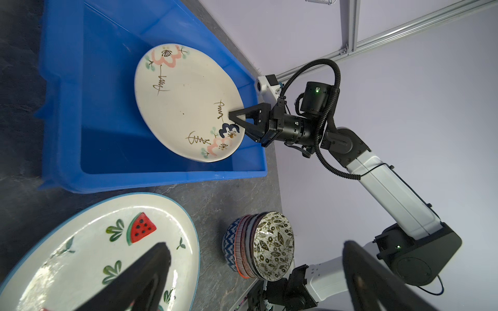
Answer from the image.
Q1. Is the target, the blue plastic bin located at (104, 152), left or right of where the fingers are?
A1. Left.

Q2. Is the target, the round white watermelon-patterned plate located at (83, 254), left or right of where the fingers are?
A2. Left.

Q3. Is the target, the cream plate located at (187, 95), left or right of where the fingers are?
A3. Left.

Q4. I need the approach-axis distance from the fingertips to the round white watermelon-patterned plate located at (83, 254). A rough figure will do.
A4. 2 inches.

